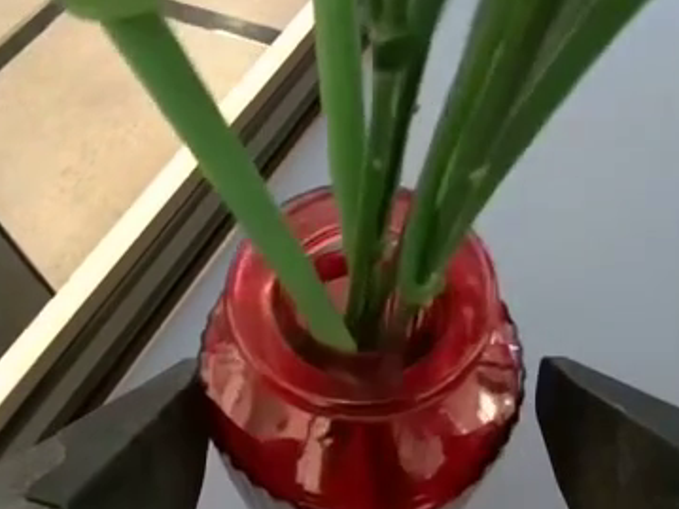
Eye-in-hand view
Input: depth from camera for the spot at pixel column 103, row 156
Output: 1.444 m.
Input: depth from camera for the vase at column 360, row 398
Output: 0.080 m.
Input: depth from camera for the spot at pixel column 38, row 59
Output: 1.649 m.
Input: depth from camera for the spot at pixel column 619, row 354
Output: 0.216 m.
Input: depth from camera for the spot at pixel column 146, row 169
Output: 1.416 m.
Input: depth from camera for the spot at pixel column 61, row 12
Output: 1.767 m.
